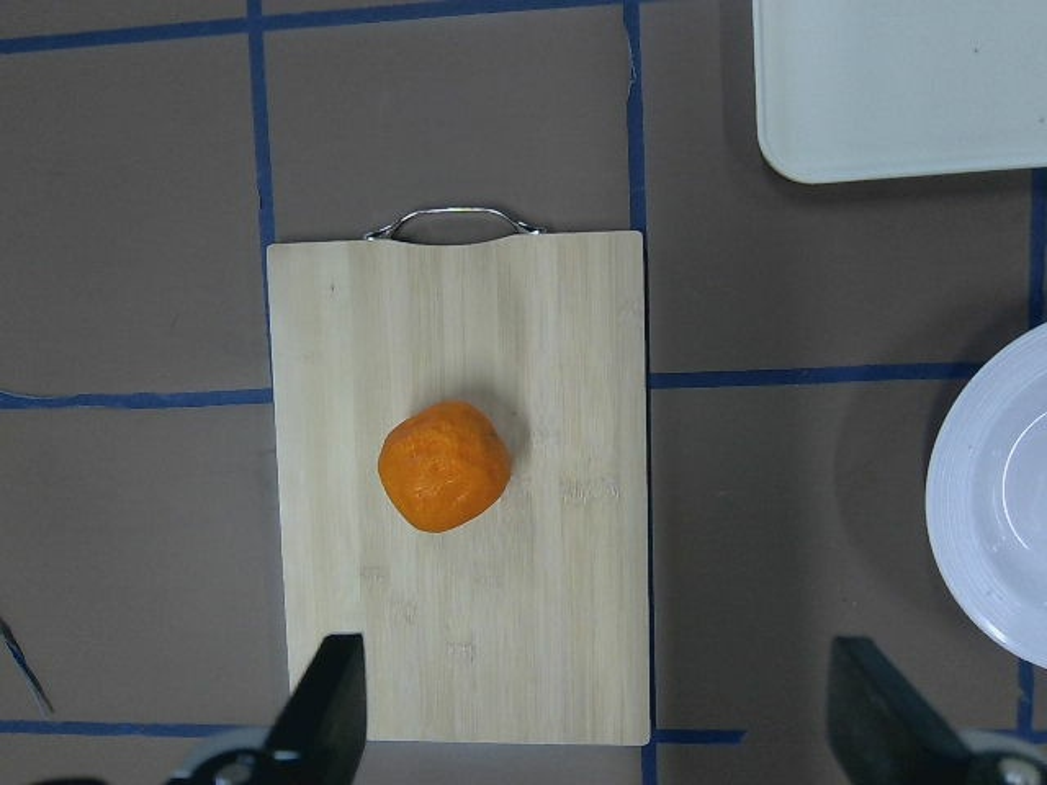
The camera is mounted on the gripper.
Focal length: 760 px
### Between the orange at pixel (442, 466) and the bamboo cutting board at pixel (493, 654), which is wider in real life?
bamboo cutting board

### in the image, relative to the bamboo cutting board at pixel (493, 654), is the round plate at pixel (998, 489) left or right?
right

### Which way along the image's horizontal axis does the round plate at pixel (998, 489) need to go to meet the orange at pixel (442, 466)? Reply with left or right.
left

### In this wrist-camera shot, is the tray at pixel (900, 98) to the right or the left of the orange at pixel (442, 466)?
right

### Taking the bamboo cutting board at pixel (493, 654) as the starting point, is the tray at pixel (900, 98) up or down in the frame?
up

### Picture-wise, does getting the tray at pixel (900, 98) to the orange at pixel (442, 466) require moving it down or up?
down

